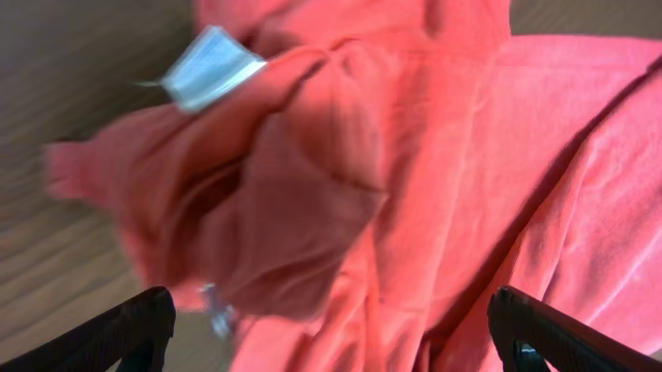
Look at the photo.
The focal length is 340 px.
- distance camera to pixel (409, 132) (inches): 7
- shallower of pixel (558, 244) and pixel (369, 194): pixel (369, 194)
- pixel (210, 82) z-depth (inches): 5
